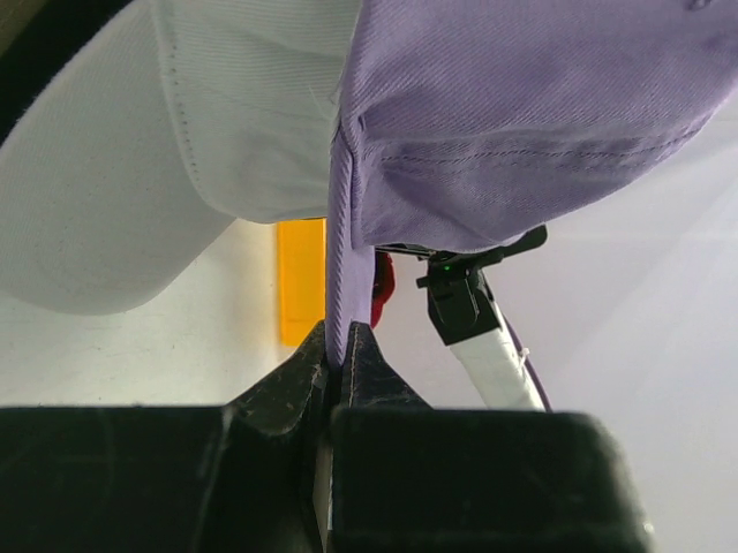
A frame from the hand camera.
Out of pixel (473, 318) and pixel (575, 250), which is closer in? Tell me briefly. Pixel (473, 318) is in front.
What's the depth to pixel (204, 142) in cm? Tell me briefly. Pixel (204, 142) sits about 13.1 cm away.
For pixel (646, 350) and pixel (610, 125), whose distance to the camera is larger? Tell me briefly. Probably pixel (646, 350).
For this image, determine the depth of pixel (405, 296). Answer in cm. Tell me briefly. About 99.7 cm.
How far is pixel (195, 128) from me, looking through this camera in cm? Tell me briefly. About 12.6 cm.
